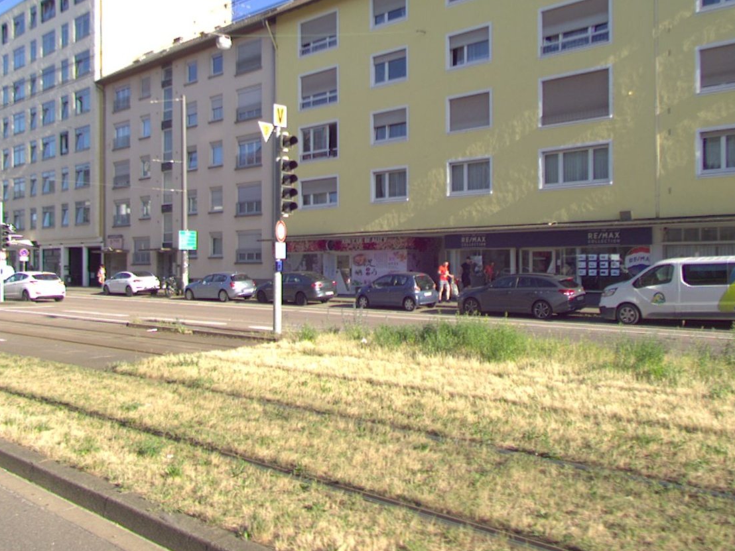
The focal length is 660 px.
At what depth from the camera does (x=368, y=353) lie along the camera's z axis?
10.8m

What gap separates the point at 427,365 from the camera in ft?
31.9

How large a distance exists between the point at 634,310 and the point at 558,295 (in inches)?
95.4

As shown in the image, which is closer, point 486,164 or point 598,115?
point 598,115

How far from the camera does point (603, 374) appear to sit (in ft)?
28.9

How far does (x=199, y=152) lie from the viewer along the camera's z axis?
41.3 m

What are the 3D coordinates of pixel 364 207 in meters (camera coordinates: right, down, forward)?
(-0.17, -3.26, 32.79)

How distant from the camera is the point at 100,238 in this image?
48783 millimetres

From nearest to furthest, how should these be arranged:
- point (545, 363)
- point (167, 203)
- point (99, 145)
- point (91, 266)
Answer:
point (545, 363) < point (167, 203) < point (99, 145) < point (91, 266)

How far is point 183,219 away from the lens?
42.5 metres

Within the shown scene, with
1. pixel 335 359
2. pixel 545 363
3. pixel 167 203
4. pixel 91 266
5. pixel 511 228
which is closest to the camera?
pixel 545 363

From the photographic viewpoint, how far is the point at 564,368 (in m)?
9.50

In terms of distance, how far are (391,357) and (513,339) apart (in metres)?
2.12

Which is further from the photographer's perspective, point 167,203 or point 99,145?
point 99,145

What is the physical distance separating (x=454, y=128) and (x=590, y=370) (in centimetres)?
2168

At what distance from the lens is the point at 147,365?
10015 mm

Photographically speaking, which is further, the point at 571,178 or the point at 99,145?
the point at 99,145

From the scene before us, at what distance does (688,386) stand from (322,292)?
22.0 metres

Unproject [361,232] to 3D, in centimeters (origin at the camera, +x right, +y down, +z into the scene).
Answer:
(-36, -210, 3297)

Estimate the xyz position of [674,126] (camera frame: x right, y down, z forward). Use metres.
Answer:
(10.85, -5.15, 23.80)

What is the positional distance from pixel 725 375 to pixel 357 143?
2628 centimetres

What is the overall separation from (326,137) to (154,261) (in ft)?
55.9

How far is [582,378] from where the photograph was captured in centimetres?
871
